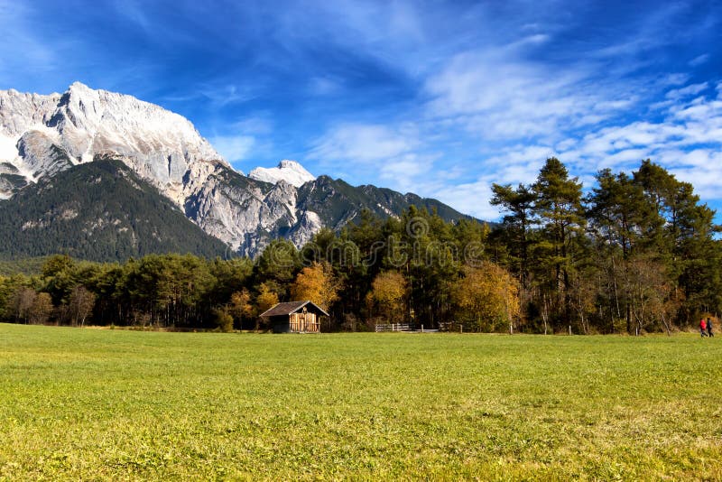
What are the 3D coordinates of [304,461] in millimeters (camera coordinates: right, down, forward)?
(-924, 3615, 7527)

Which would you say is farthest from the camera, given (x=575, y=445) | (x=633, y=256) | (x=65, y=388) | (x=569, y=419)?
(x=633, y=256)

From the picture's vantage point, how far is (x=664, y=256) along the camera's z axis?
158ft

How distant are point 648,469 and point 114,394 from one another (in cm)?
1409

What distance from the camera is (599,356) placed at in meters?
22.5

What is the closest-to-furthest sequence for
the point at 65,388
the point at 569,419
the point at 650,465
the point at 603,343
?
the point at 650,465, the point at 569,419, the point at 65,388, the point at 603,343

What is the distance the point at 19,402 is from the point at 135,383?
425cm

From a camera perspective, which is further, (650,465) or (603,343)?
(603,343)

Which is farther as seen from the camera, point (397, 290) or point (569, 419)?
point (397, 290)

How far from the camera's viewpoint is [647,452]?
7.27 metres

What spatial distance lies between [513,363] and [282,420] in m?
13.5

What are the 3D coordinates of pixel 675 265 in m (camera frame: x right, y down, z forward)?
(33.97, 2.68, 49.62)

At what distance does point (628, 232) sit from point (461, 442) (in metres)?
50.0

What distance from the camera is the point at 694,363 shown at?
17.7m

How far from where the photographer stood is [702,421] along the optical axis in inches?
355

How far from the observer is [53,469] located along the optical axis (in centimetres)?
712

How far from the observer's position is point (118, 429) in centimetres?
976

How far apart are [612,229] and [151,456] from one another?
176 ft

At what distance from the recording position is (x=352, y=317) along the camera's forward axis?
7394 centimetres

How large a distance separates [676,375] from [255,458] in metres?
14.2

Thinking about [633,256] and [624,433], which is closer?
[624,433]

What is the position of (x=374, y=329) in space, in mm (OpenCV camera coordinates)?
(2057, 13070, 67562)

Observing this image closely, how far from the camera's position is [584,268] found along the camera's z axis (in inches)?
2195
